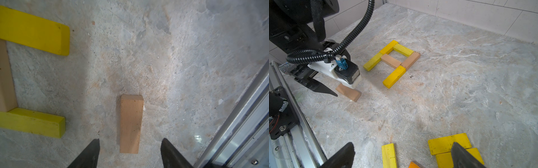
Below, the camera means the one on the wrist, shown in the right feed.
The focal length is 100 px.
The loose yellow block near (389, 157) — depth? In cm, please. Reply in plain English.
Roughly 21.9 centimeters from the viewpoint.
How far is the surface at (378, 36) from me, looking through this camera? In cm, please. Reply in plain English.
The depth is 51.5 centimeters.
I want to know how far the surface at (372, 53) is from the loose yellow block near (389, 157). In cm, please. Reply in plain English.
Approximately 38.0 centimeters.
Find the real distance, not the image one, between the surface at (408, 35) and the surface at (382, 45). In cm, please. Reply in plain English.
It's about 13.4 centimeters.
